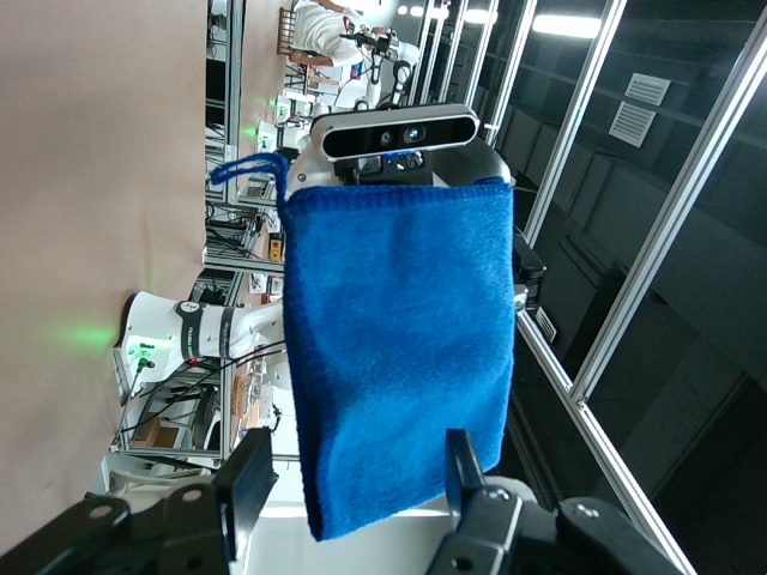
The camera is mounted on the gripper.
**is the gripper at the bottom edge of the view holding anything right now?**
no, it looks empty

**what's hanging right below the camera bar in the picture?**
a blue cloth is hanging just below the camera bar.

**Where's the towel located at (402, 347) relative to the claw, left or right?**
The answer is right.

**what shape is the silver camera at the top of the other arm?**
it's a long bar with rounded ends.

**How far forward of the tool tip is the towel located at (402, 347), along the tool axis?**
1.1 cm more.

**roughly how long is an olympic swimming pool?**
50 metres

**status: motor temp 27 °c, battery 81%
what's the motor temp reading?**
27 °c

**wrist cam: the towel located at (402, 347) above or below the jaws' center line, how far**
That's 4.1 cm up, gripper frame.

